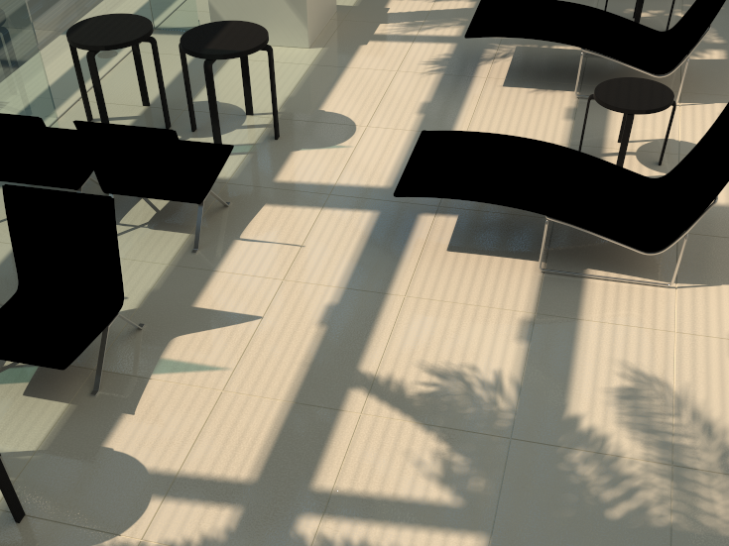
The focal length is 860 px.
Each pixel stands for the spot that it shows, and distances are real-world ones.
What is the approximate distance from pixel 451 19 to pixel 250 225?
420cm

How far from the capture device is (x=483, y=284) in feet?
18.9

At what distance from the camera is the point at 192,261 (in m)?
6.03

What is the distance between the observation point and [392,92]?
819 cm

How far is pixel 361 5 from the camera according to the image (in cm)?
999

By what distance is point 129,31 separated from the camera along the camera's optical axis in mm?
7314

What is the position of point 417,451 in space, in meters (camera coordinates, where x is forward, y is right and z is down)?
(4.50, 0.28, 0.92)

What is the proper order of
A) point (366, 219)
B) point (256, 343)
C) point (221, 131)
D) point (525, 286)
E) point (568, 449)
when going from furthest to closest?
1. point (221, 131)
2. point (366, 219)
3. point (525, 286)
4. point (256, 343)
5. point (568, 449)

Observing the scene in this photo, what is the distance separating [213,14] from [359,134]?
2514 mm

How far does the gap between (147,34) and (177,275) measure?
2.34m

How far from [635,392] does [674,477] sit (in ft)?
2.11

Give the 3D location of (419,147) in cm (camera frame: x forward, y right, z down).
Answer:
(634, 37, -84)

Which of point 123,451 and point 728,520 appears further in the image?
point 123,451

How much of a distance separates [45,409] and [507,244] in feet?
10.6

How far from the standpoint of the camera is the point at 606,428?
464 cm

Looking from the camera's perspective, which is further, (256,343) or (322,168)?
(322,168)

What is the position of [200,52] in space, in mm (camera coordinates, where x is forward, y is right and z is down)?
(6926, -1227, -1605)

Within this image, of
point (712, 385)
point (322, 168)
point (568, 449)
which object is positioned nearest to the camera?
point (568, 449)

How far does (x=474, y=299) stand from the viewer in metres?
5.62

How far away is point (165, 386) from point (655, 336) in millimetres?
2910

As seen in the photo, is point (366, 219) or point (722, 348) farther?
point (366, 219)

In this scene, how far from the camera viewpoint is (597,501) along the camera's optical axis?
13.8ft

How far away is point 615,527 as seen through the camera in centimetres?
407
